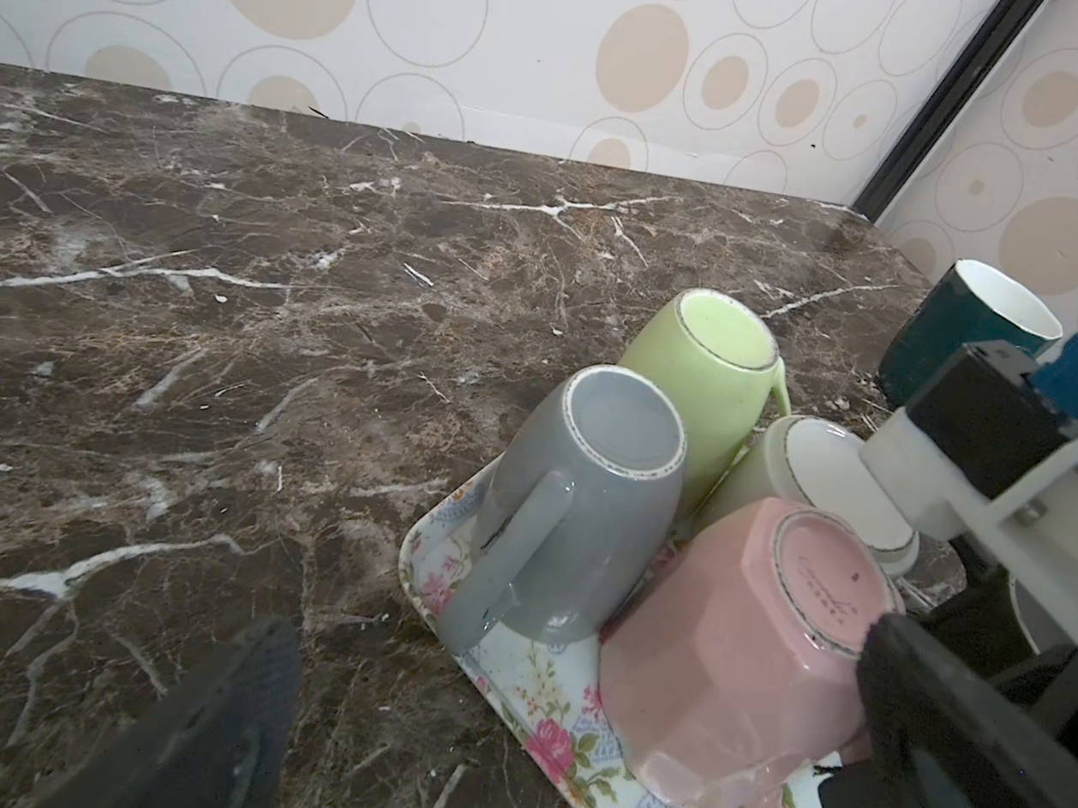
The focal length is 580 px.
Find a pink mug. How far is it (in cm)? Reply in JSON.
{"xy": [728, 660], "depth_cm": 18.8}
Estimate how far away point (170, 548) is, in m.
0.236
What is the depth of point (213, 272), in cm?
34.2
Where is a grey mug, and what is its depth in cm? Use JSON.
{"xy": [579, 503], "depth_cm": 20.7}
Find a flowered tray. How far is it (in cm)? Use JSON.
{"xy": [540, 681], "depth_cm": 24.6}
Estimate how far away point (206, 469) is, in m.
0.263
